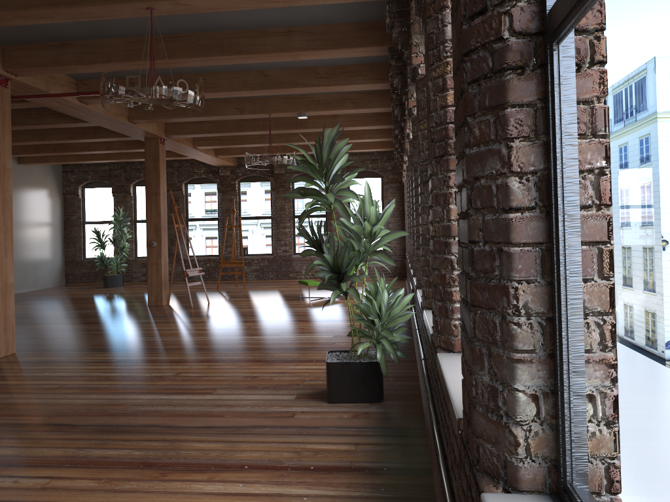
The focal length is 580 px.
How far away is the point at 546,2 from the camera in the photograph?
1.24m

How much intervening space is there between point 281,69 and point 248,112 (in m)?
1.69

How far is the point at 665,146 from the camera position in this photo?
738mm

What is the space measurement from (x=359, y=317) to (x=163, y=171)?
743cm

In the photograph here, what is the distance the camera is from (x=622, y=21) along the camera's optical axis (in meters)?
0.87

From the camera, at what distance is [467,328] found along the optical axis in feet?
4.86

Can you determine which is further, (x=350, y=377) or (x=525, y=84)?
(x=350, y=377)

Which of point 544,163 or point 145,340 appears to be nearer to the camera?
point 544,163

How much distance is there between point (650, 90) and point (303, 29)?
5.50m

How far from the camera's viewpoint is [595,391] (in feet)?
3.39

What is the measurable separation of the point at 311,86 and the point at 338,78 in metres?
0.36

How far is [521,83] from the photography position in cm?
127

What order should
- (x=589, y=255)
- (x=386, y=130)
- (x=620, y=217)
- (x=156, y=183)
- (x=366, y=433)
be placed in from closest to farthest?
(x=620, y=217) < (x=589, y=255) < (x=366, y=433) < (x=156, y=183) < (x=386, y=130)

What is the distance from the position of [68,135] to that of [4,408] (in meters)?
7.58

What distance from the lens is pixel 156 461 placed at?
328 cm

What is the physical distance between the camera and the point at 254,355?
20.0ft

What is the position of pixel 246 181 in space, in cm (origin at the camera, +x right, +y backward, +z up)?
(-238, -1558, 115)

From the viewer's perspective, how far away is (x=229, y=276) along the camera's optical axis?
50.7 ft

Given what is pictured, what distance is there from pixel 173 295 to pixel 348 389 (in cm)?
897

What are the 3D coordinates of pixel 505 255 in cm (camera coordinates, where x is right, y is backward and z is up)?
(38, -129, -7)

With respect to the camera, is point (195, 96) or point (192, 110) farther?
point (192, 110)

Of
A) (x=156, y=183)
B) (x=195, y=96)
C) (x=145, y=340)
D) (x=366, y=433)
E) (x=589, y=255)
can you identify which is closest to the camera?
(x=589, y=255)

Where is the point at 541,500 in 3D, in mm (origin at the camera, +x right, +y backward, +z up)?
(441, -1238, -590)
